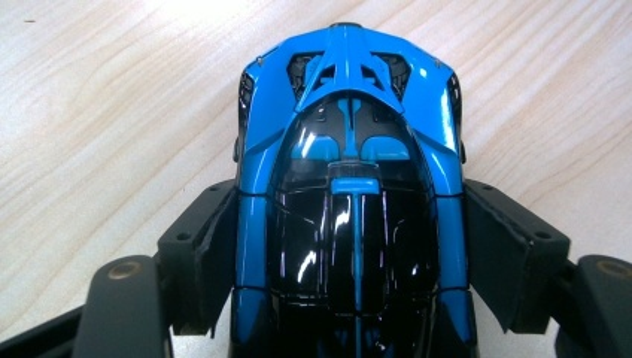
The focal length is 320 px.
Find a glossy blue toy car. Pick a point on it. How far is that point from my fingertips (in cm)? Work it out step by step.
Where the fingertips would meet: pixel (343, 200), depth ≈ 11.4 cm
Glossy blue toy car: pixel (352, 287), depth ≈ 6.9 cm
Ahead = object depth - fingertip depth = 6.9 - 11.4 = -4.5 cm
Right of the fingertips ≈ -0.2 cm
Down from the fingertips ≈ 1.6 cm
Distance = √(ahead² + right² + down²) = √((-4.5)² + (-0.2)² + 1.6²) = 4.8 cm
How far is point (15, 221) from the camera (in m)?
0.119
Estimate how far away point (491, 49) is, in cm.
12.9
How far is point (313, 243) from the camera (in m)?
0.073
